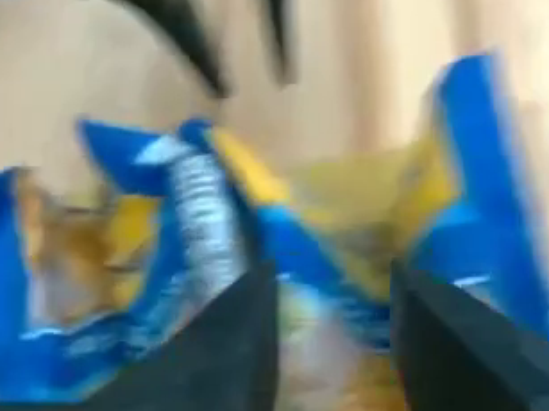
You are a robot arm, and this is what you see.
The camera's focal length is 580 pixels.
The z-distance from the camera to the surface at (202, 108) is 12 inches.
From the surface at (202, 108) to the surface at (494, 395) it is 10 inches.
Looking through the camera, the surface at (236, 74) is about 13 inches away.
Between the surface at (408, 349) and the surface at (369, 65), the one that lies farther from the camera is the surface at (369, 65).
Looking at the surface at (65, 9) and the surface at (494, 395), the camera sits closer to the surface at (494, 395).
